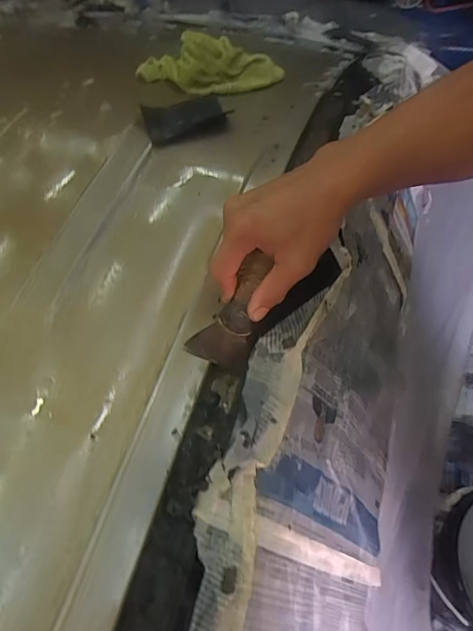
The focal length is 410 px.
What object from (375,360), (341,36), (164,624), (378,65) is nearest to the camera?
(164,624)

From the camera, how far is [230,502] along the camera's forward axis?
0.305 metres

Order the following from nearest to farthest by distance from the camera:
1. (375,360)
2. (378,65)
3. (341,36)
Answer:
(375,360)
(378,65)
(341,36)

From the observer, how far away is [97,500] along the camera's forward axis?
31.1 centimetres

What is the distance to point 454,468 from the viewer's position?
1.135 m

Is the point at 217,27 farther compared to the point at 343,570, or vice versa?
the point at 217,27

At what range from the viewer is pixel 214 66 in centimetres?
58.6

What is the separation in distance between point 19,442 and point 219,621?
0.650 ft

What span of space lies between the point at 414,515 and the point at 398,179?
60.7 centimetres

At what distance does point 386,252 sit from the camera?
553 mm

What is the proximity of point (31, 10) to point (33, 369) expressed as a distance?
1.037 metres

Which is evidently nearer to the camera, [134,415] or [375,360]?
[134,415]

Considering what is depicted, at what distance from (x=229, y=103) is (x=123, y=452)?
1.528 ft

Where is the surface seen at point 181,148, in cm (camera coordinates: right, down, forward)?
(-6.8, -20.7, 51.2)

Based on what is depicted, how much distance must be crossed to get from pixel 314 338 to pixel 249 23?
90.8 centimetres

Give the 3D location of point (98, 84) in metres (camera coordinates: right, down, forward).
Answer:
(-0.200, -0.334, 0.595)

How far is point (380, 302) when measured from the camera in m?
0.526

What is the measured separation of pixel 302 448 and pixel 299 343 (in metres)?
0.087

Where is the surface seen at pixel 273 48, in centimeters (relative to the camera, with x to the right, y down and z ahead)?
(7.2, -51.8, 79.9)

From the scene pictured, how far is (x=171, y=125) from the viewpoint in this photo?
0.527 m

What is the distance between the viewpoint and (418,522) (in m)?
0.714

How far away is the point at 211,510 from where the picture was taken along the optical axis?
11.85 inches
